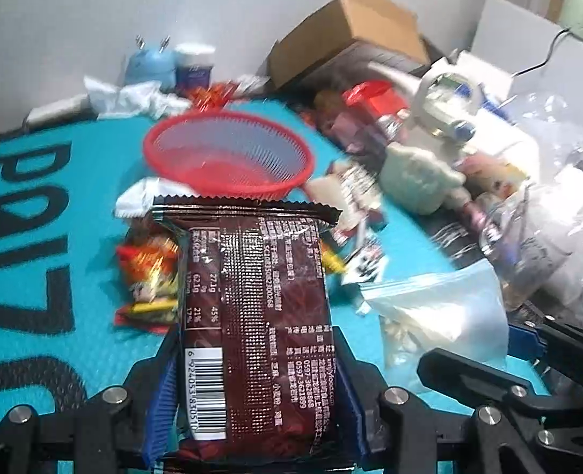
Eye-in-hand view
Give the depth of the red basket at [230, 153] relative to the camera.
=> 40.7 centimeters
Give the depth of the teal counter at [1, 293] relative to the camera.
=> 19.7 centimeters
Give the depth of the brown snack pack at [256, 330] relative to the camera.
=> 9.2 centimeters
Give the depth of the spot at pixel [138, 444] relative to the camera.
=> 5.9 centimeters
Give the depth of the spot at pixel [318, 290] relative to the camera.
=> 10.4 centimeters
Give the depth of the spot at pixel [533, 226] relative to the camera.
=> 33.6 centimeters
